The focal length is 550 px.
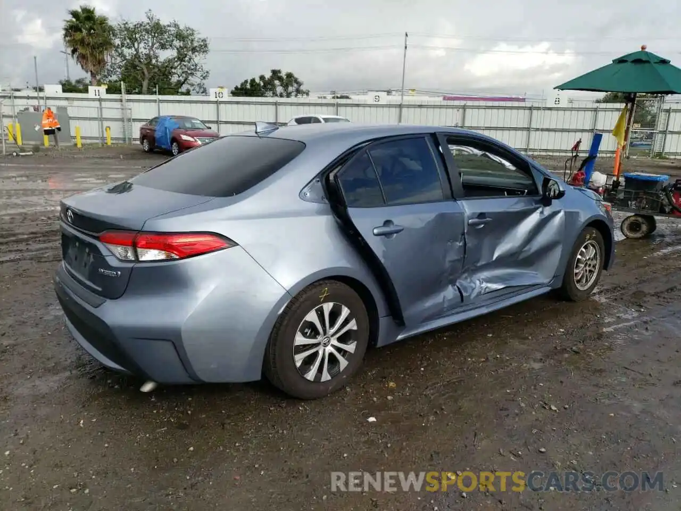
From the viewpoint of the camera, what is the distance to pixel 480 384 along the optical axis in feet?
11.6

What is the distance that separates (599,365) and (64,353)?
148 inches

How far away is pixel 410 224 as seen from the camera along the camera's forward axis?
3430 mm

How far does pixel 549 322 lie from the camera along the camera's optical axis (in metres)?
4.59

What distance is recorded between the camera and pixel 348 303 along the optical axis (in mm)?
3209

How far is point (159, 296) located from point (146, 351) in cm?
29

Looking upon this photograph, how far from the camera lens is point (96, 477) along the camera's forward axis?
102 inches

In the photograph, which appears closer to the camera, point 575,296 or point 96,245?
point 96,245

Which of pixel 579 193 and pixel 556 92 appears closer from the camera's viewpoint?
pixel 579 193

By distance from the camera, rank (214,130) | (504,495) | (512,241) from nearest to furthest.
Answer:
(504,495) → (512,241) → (214,130)

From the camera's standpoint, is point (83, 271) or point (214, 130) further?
point (214, 130)

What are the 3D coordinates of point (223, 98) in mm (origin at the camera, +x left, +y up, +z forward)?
(5553, 7417, 25875)

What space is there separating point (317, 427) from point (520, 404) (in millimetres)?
1236

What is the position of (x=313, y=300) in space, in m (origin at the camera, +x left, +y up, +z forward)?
(0.15, -0.25, 3.03)

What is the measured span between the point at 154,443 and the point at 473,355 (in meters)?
2.24

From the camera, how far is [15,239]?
706cm

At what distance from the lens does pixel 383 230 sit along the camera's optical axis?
129 inches

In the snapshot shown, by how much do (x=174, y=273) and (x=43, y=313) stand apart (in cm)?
251

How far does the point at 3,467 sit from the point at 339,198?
218cm

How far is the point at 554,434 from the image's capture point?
2994 millimetres

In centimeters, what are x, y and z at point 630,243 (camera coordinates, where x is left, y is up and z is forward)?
(-410, 17, 772)

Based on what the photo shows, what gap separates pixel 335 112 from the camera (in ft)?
82.8

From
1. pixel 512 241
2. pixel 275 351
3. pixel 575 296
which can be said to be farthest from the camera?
pixel 575 296
